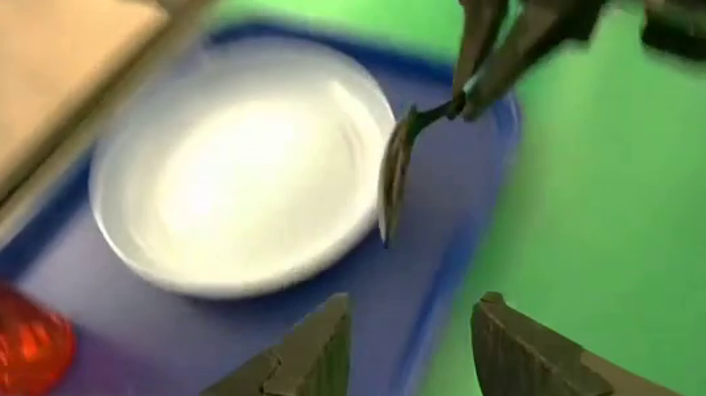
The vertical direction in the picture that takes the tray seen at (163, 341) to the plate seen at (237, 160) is up.
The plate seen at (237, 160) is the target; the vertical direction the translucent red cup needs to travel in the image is up.
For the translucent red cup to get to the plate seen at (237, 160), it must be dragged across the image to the right.
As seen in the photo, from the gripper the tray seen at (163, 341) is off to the left.
